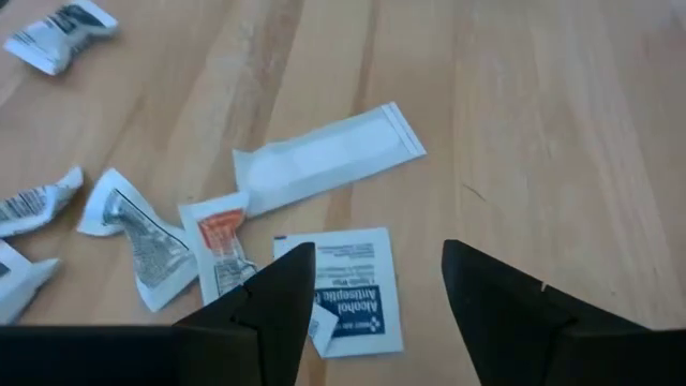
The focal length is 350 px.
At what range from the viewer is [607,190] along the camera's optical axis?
0.16m

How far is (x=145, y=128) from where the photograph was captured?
17.5cm

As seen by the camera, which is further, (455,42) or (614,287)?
(455,42)

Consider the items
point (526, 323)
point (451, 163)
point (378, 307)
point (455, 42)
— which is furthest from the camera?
point (455, 42)

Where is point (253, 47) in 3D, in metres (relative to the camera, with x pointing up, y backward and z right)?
(0.085, -0.201, -0.053)

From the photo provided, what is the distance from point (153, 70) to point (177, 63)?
0.01 m

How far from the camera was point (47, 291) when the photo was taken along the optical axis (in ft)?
0.45

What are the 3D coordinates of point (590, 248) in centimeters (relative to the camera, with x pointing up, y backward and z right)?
(-2.4, -14.9, 10.6)

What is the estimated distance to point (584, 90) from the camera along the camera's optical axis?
18.9 centimetres

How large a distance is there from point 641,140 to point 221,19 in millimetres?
243

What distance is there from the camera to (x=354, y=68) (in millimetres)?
194

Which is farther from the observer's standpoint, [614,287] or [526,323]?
[614,287]

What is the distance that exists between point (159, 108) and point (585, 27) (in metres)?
0.25

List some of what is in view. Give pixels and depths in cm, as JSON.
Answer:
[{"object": "orange-print packet", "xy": [220, 247], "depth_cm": 14.3}, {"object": "square blue-print alcohol packet", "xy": [348, 290], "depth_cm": 13.9}, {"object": "long white strip", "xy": [327, 156], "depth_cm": 16.8}]

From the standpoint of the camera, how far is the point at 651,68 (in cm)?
19.6

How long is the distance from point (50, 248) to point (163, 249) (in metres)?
0.05

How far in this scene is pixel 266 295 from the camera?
6.9 cm

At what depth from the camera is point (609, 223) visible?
0.15 metres
